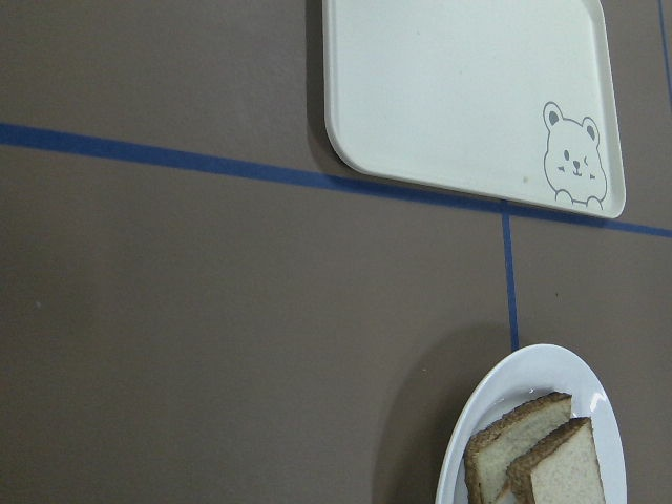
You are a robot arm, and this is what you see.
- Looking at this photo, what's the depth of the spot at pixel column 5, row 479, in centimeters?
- about 20.1 cm
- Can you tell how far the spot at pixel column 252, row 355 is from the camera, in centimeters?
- about 27.0 cm
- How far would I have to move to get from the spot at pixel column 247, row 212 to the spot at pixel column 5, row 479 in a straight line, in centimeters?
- about 16.5 cm
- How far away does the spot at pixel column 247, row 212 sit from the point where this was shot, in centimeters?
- about 27.8 cm
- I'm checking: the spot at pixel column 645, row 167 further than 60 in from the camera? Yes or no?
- no
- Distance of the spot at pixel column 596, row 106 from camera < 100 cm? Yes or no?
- yes
